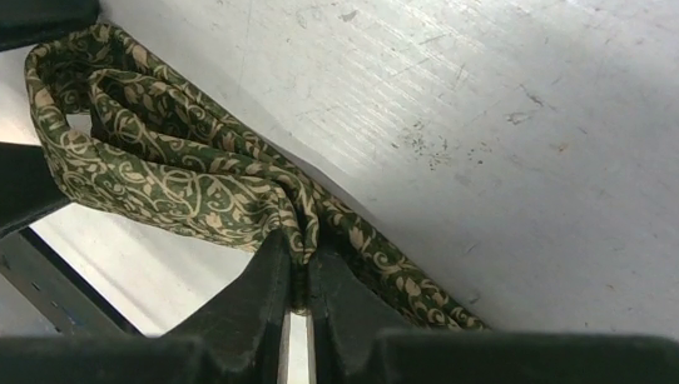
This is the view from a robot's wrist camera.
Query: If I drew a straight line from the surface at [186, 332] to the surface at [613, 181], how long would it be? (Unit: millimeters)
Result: 74 mm
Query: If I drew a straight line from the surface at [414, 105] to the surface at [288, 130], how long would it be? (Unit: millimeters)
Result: 38 mm
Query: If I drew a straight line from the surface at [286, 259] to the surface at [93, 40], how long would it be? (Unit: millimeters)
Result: 84 mm
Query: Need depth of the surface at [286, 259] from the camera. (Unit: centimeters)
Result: 12.6 cm
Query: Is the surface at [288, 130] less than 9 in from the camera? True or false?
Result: True
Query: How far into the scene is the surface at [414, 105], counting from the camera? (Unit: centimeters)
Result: 10.8 cm
